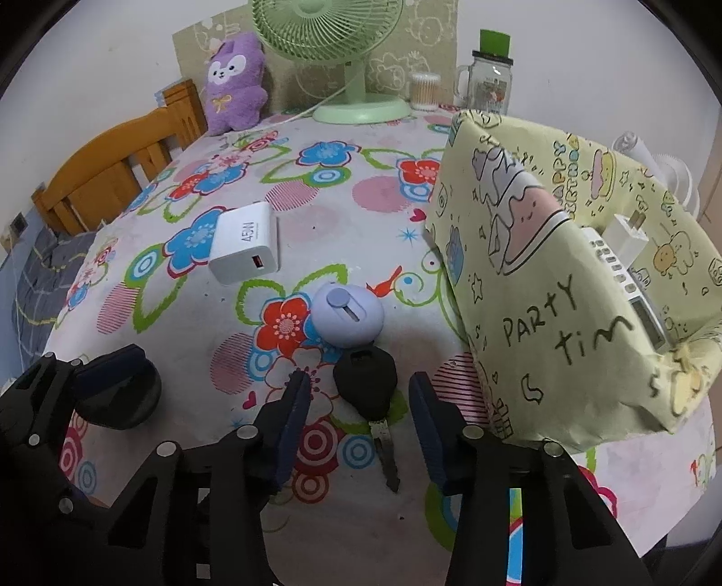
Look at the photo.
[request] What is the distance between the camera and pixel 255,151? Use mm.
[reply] Its depth is about 330 mm.
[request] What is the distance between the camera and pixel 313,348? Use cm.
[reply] 15.1 cm, roughly.
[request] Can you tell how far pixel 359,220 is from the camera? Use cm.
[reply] Roughly 21.1 cm.
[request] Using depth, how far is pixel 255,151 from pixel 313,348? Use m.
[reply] approx 0.327 m
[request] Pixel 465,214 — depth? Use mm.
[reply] Depth: 121 mm.
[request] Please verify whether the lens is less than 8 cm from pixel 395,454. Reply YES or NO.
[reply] NO.
